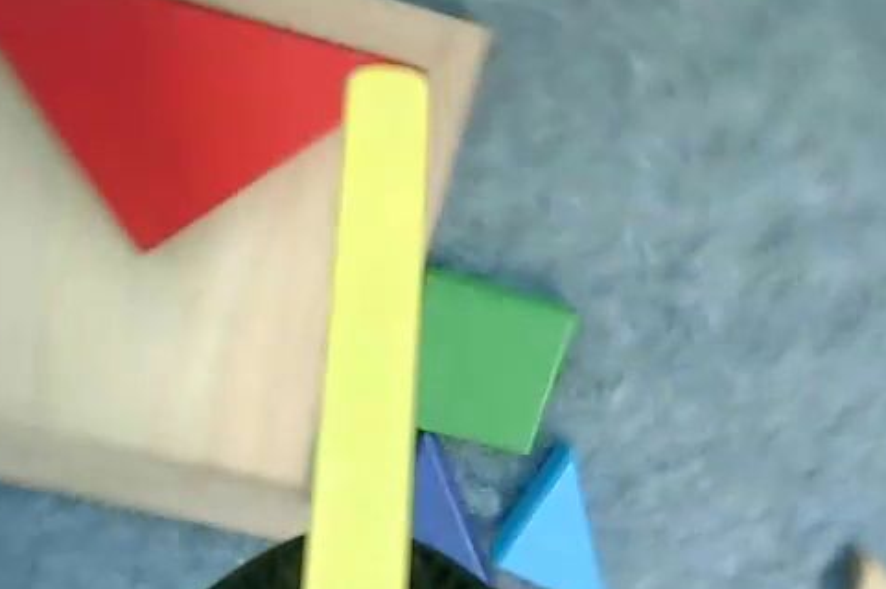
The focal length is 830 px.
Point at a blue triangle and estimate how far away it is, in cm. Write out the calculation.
Location: (549, 523)
Edges: (489, 548), (590, 524)
Apparent size = sqrt((590 - 489)**2 + (548 - 524)**2) = 104 px
Physical size ~ 2.5 cm
Distance from the camera = focal length * physical size / apparent size = 830 * 2.5 / 104 = 20.0 cm
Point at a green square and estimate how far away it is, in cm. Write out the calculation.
Location: (487, 358)
Edges: (465, 440), (506, 285)
Apparent size = sqrt((506 - 465)**2 + (440 - 285)**2) = 160 px
Physical size ~ 3.7 cm
Distance from the camera = focal length * physical size / apparent size = 830 * 3.7 / 160 = 19.2 cm
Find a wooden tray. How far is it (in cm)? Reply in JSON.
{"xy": [72, 444], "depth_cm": 20.2}
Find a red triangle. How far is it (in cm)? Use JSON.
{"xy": [166, 116], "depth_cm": 16.5}
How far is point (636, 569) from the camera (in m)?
0.21
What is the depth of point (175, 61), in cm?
16.2
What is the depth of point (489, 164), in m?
0.18
